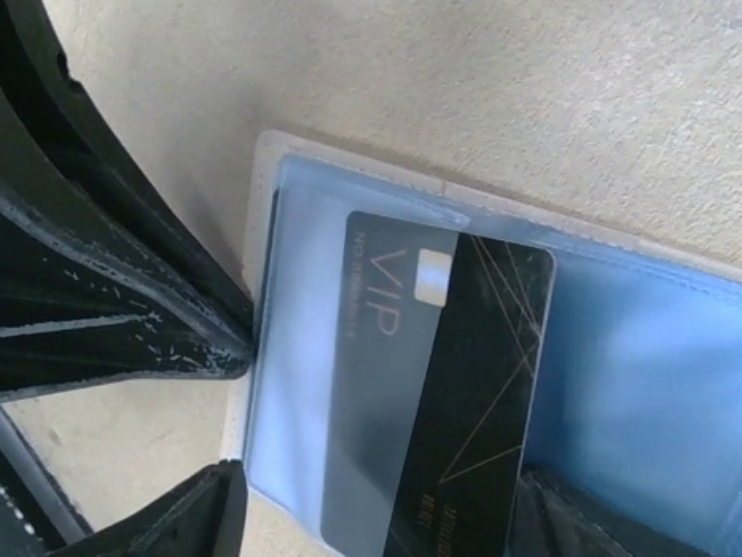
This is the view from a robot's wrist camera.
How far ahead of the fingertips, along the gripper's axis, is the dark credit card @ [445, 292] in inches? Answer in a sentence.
In the pointing direction, the distance still to close between the jaws and the dark credit card is 0.9 in.
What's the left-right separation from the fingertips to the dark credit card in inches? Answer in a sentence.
The off-center distance of the dark credit card from the gripper centerline is 0.6 in right.
